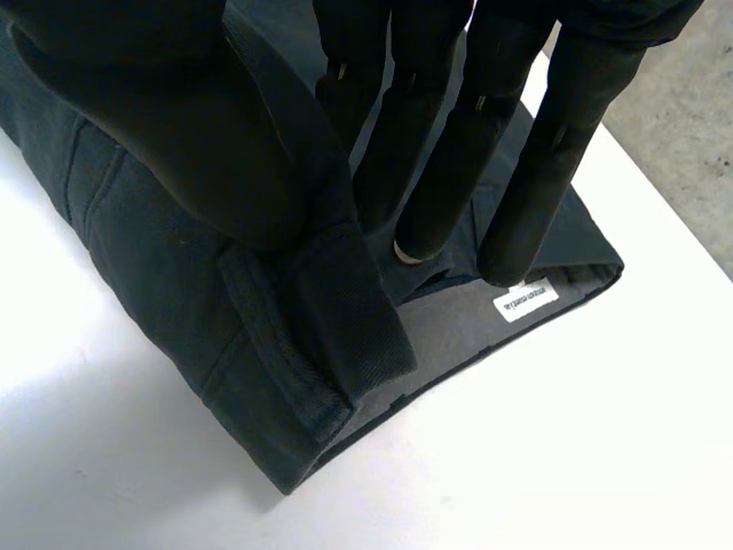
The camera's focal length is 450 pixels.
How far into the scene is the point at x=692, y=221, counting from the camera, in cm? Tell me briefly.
The point at x=692, y=221 appears at a camera distance of 60.5 cm.
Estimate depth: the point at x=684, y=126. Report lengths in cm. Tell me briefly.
The z-distance from the camera to the point at x=684, y=126 is 59.2 cm.
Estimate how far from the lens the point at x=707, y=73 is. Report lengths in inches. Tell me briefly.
Along the camera's viewing axis, the point at x=707, y=73 is 22.2 in out.
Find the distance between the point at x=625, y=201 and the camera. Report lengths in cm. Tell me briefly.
The point at x=625, y=201 lies at roughly 53.8 cm from the camera.
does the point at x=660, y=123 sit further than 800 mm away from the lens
Nope
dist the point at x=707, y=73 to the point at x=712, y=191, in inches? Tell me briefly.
The real-world distance between the point at x=707, y=73 and the point at x=712, y=191 is approximately 5.8 in.
